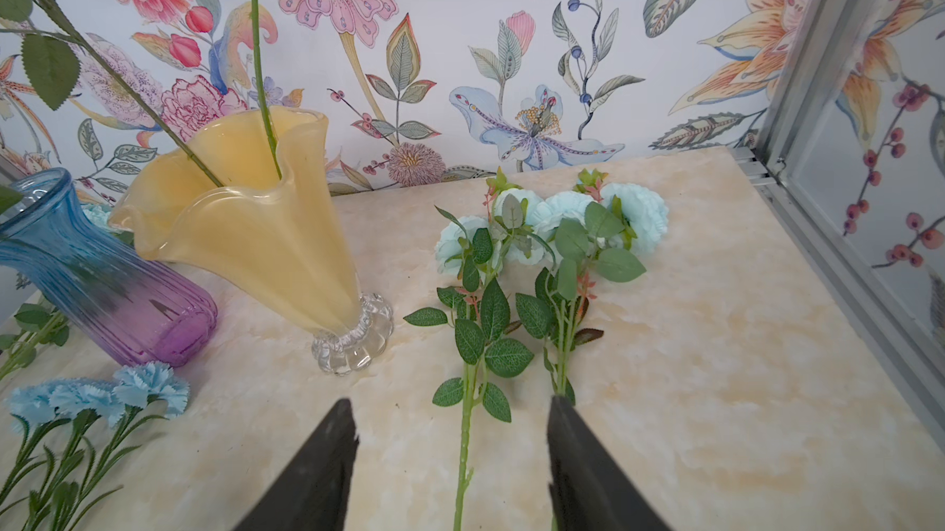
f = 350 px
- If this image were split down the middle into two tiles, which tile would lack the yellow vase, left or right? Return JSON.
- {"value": "right"}
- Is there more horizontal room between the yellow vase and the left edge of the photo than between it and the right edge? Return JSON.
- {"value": "no"}
